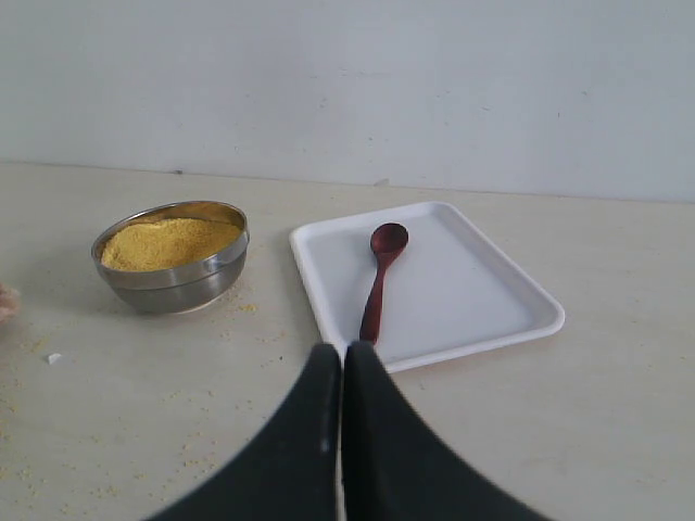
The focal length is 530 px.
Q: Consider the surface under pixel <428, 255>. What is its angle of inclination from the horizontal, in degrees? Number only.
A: 1
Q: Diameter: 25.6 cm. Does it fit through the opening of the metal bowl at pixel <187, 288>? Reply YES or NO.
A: NO
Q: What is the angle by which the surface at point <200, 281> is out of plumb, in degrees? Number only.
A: 15
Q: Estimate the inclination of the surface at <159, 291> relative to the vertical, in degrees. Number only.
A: 17
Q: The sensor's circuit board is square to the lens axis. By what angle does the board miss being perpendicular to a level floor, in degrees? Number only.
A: 31
